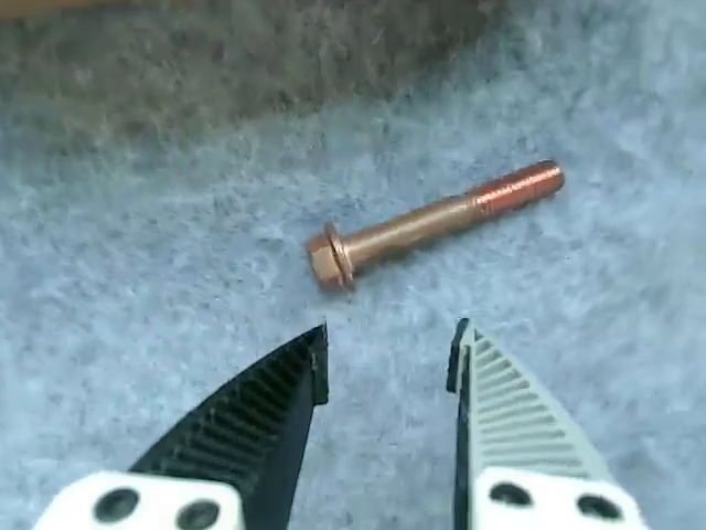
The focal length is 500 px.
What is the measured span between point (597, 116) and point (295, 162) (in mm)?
83

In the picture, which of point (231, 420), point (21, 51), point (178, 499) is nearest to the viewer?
point (178, 499)

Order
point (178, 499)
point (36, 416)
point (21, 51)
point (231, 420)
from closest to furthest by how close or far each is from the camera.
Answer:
point (178, 499) → point (231, 420) → point (21, 51) → point (36, 416)

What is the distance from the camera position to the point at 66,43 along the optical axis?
127 millimetres

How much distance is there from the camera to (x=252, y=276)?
14.1 cm

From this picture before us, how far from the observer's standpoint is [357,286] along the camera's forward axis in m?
0.143

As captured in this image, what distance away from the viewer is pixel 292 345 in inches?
4.67

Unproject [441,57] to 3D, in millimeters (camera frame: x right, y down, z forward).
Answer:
(24, -55, 132)

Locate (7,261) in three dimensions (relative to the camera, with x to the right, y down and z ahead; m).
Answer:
(-0.095, -0.001, 0.137)

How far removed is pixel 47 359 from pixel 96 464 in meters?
0.035

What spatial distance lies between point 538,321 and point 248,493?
0.102 m

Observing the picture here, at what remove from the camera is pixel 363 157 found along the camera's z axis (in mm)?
136

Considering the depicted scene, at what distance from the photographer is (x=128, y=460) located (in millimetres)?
151

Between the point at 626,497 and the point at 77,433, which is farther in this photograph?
the point at 77,433

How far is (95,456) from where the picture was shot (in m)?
0.150

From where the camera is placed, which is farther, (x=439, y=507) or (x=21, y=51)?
(x=439, y=507)

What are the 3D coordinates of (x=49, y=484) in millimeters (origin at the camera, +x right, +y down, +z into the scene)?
(-92, 67, 151)

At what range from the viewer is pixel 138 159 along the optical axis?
0.133 meters

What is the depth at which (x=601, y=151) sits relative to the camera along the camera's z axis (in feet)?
0.453

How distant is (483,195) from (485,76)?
32mm

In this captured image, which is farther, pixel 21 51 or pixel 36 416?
pixel 36 416

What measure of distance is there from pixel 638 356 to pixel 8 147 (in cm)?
18.8

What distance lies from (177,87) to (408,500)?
0.457 ft
